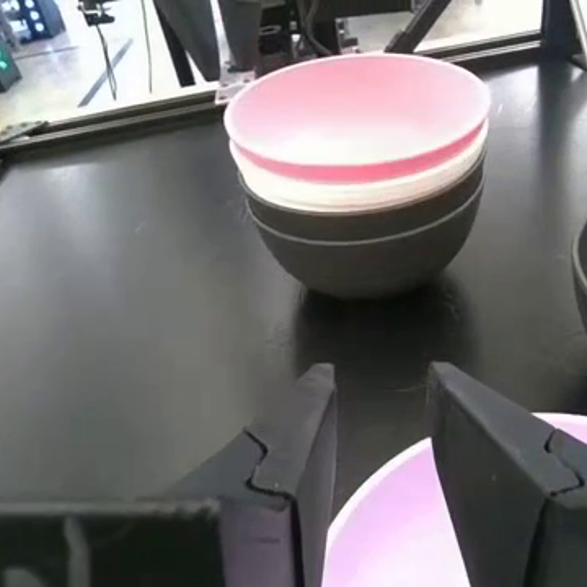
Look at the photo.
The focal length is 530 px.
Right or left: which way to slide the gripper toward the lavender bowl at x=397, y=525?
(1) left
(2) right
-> 2
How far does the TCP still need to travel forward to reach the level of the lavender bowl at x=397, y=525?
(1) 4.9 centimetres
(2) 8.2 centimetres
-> 1
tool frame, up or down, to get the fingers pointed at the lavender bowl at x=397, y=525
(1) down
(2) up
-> 1
